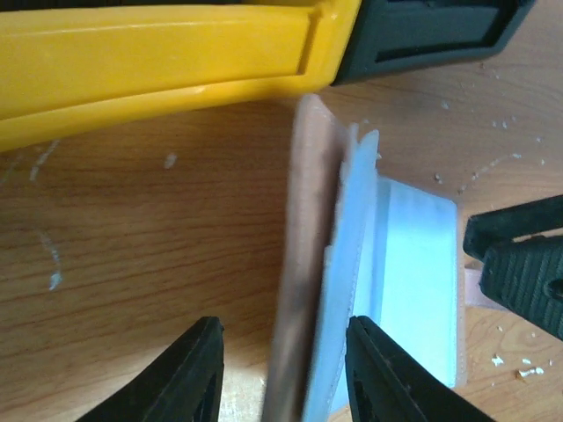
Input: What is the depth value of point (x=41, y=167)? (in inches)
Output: 4.2 inches
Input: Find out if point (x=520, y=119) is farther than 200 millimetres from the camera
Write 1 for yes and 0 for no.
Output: 1
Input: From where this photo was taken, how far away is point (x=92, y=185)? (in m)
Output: 0.114 metres
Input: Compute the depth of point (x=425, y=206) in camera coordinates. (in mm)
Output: 186 millimetres
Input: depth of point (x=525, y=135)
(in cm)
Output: 25.0 centimetres
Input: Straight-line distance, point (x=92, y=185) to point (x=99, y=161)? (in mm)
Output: 8 millimetres
